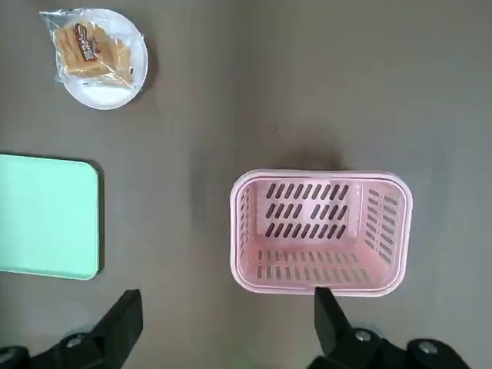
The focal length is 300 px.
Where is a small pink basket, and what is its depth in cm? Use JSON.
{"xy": [310, 230], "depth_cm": 61.3}
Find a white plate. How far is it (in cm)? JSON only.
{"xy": [101, 98], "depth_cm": 59.5}
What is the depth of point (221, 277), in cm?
64.3
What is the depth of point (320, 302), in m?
0.13
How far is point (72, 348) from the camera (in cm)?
9.3
